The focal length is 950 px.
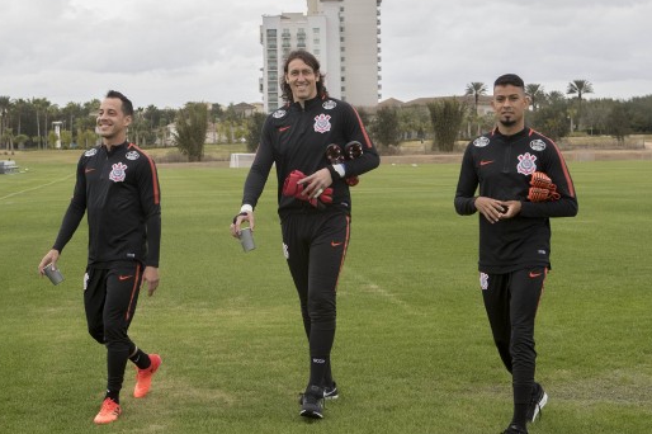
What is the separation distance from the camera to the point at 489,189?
6160mm

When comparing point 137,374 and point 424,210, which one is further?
point 424,210

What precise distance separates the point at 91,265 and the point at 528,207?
9.80 ft

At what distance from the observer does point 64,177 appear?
207 feet

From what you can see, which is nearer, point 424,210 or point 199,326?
point 199,326

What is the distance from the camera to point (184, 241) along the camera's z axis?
18977 mm

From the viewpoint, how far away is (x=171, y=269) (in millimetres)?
14665

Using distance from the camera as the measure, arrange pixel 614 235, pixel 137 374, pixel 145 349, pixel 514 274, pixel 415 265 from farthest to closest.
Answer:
pixel 614 235
pixel 415 265
pixel 145 349
pixel 137 374
pixel 514 274

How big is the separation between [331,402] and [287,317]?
369 cm

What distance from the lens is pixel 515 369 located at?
5.82 m

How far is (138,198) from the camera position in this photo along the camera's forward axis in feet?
21.6

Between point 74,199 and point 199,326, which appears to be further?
point 199,326

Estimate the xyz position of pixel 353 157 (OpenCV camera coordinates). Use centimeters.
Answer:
(19, -41, 658)

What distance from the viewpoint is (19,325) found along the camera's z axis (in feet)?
33.4

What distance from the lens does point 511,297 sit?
596cm

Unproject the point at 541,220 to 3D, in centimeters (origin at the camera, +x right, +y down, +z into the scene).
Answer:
(138, 2, 607)

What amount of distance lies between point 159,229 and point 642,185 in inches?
1277

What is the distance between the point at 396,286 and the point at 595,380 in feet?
17.6

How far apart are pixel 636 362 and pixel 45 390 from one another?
4.72m

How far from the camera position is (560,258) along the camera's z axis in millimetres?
15019

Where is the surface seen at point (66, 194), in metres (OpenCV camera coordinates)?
(-10.37, -0.89, 37.96)

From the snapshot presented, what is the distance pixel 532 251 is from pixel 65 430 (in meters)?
3.22

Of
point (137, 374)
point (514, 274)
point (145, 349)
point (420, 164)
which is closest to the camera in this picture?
point (514, 274)
